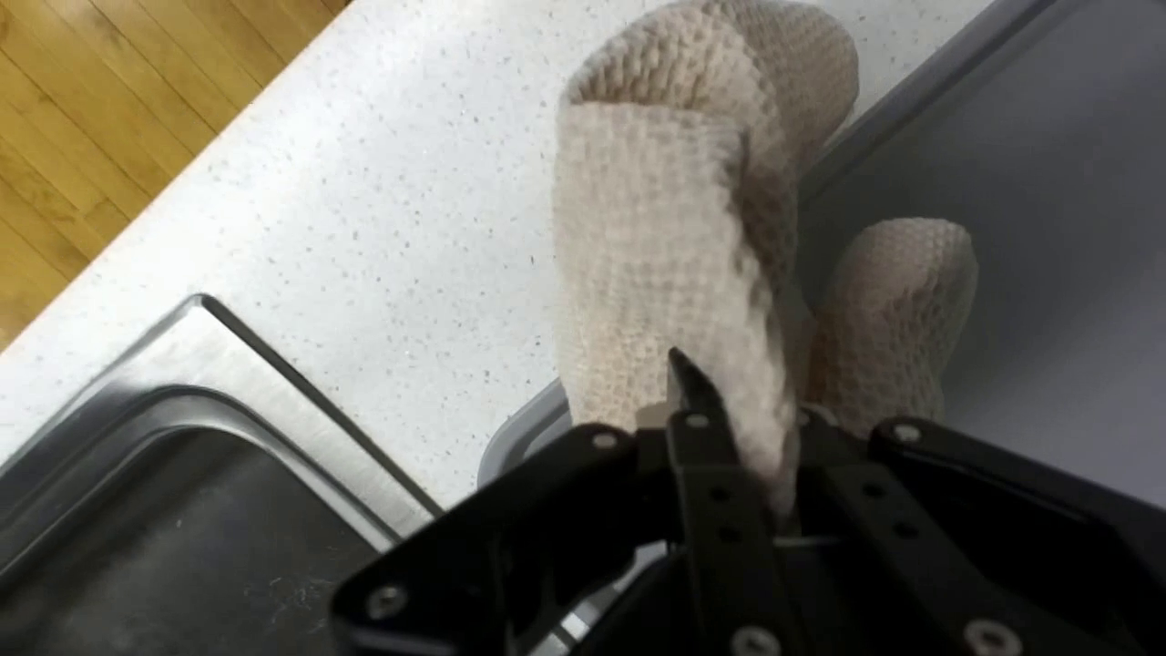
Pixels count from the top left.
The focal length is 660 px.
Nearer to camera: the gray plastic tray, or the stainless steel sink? The gray plastic tray
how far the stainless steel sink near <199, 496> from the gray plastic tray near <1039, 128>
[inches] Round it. 23 inches
